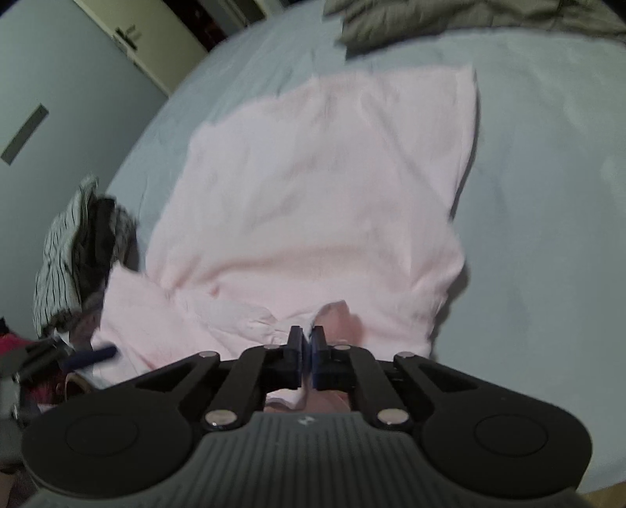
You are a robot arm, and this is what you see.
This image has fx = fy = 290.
estimated depth of the point at (349,260) (inches) = 9.8
camera range to the point at (519,235) (inches) = 8.3
farthest of the point at (524,311) and the point at (71,261) = point at (71,261)
camera-to-point at (399,40) distance (inches) = 17.6
the point at (443,165) depth estimate (inches) = 10.1
sensor-to-point at (471,194) distance (inches) = 9.8
